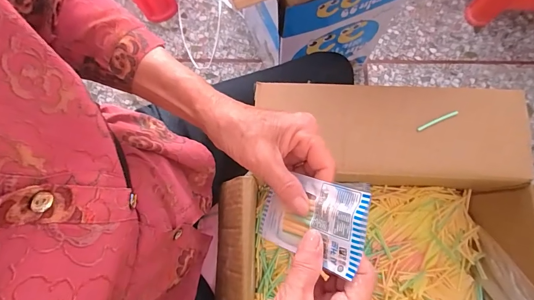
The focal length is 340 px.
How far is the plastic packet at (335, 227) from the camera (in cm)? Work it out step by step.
Opposite edges: (257, 216), (365, 242)
Actual size ≈ 9.1 cm
Size in pixels = √((365 − 257)² + (242 − 216)²) = 111 px
Depth = focal length × actual size / size in pixels = 340 × 9.1 / 111 = 27.9 cm
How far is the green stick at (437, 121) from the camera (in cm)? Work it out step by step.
Opposite edges: (416, 130), (458, 111)
Actual size ≈ 6.4 cm
Size in pixels = √((458 − 416)² + (130 − 111)²) = 46 px
Depth = focal length × actual size / size in pixels = 340 × 6.4 / 46 = 47.3 cm
